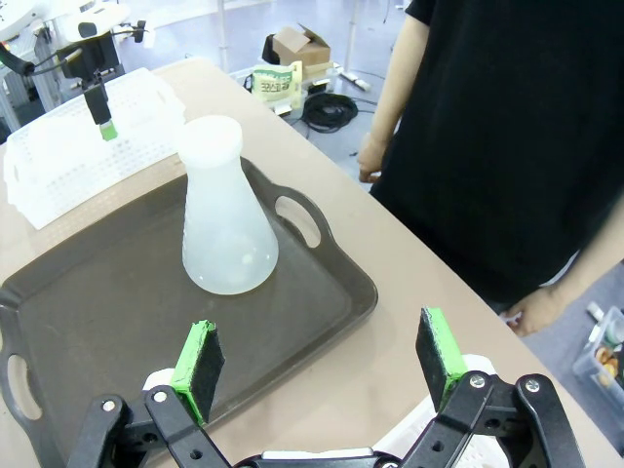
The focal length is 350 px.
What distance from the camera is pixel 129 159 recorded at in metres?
0.443

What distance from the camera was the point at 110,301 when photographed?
1.141ft

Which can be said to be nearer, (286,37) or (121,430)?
(121,430)

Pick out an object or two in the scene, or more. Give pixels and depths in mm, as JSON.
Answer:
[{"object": "tray flask", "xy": [226, 223], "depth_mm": 297}]

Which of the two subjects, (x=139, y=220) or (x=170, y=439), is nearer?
(x=170, y=439)

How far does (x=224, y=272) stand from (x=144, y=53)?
321.2 cm

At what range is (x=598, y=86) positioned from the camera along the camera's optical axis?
25.8 cm

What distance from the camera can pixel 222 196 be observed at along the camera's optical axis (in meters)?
0.277

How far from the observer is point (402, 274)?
1.289 ft

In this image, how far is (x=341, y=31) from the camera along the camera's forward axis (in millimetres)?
2930

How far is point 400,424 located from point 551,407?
25.7 cm

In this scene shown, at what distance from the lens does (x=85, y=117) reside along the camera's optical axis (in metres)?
0.511

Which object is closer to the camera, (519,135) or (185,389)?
(185,389)

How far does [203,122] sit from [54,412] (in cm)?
32.8

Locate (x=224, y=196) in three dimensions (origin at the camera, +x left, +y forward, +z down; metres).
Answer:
(0.071, 0.278, -0.037)

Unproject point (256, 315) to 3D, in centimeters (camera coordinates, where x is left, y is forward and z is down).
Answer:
(5.7, 35.2, 7.3)

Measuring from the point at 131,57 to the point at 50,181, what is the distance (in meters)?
3.026

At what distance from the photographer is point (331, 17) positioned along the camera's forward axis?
323.1 cm
